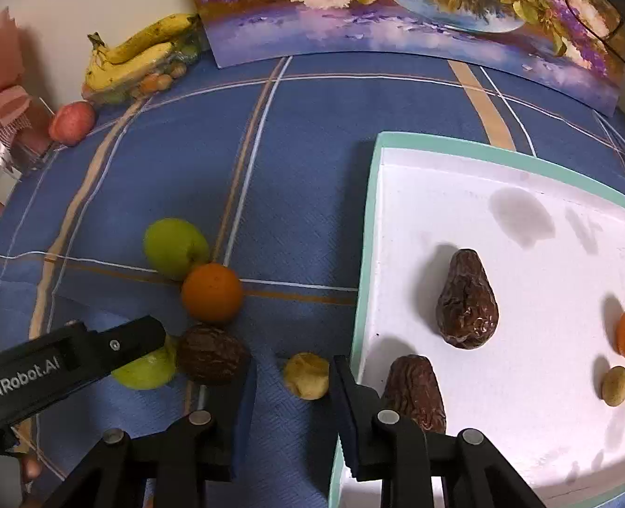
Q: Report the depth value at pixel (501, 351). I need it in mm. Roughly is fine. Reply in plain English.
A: Pixel (501, 351) sits about 132 millimetres away.
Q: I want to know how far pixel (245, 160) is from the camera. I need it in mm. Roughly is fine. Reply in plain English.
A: I'd say 219 millimetres.
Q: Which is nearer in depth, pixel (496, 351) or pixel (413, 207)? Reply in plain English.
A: The closer one is pixel (496, 351).
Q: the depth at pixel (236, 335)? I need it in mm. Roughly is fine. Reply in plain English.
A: Pixel (236, 335) sits about 162 millimetres away.
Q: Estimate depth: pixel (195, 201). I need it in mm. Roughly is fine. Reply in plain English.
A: Estimated at 210 millimetres.
